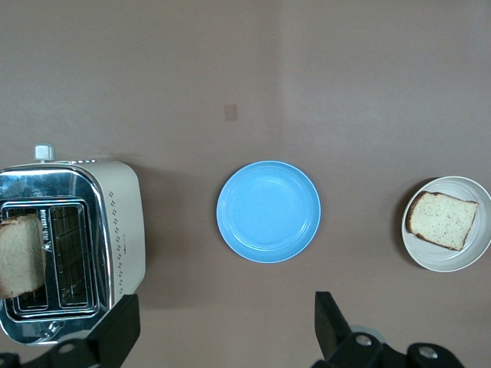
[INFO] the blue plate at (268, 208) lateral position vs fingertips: Right by 2.0 inches.
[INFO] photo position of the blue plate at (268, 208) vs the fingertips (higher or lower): Higher.
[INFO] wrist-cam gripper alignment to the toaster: Left by 7.9 inches; up by 1.0 inches.
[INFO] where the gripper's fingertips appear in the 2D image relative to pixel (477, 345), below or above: Above.
